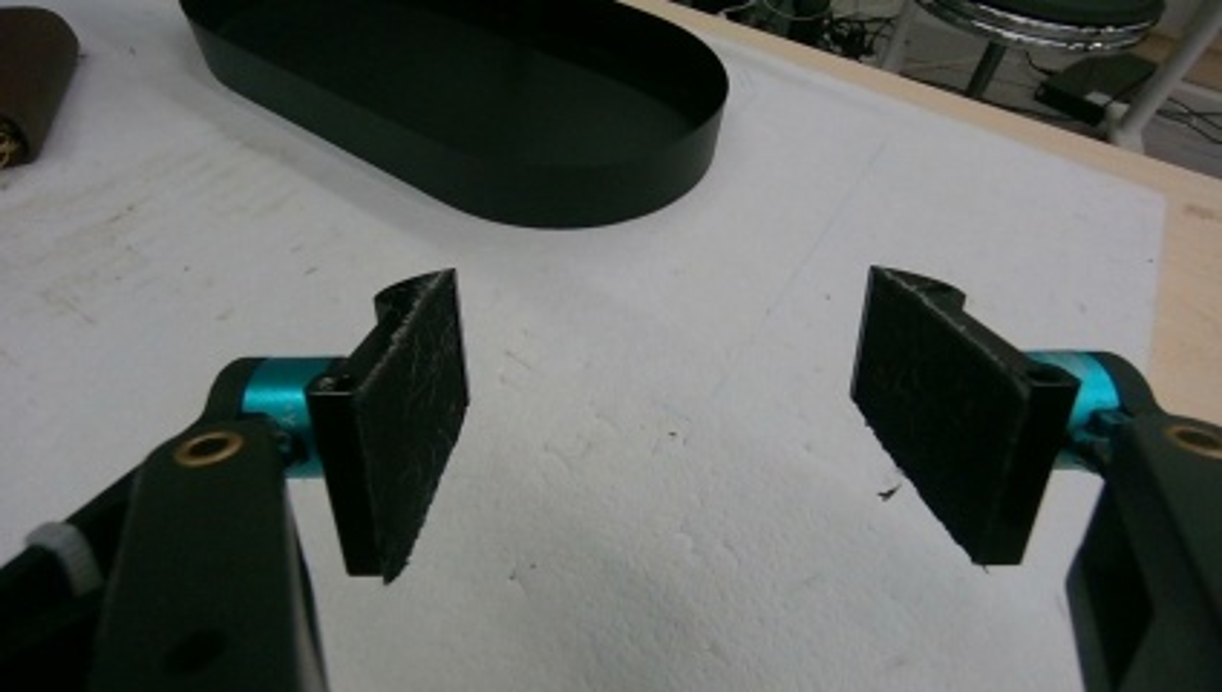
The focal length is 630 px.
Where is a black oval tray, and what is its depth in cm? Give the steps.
Location: (531, 108)
Opposite edges: (281, 113), (719, 113)
Size in pixels = 719 − 281 = 438 px
Physical size ≈ 20.3 cm
Depth = focal length × physical size ÷ size in pixels = 630 × 20.3 ÷ 438 = 29.2 cm
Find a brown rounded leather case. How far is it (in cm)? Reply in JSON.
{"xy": [38, 47], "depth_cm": 28.5}
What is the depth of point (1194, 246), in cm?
28.7
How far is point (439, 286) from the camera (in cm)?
10.1
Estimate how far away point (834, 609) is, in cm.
16.0
